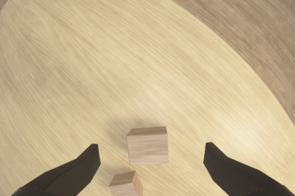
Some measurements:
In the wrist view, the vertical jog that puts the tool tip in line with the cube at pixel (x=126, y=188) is 9 cm down.
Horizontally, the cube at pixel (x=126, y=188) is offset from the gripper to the left.
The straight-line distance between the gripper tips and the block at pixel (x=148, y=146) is 7 cm.
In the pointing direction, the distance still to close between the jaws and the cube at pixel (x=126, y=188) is 6 cm.
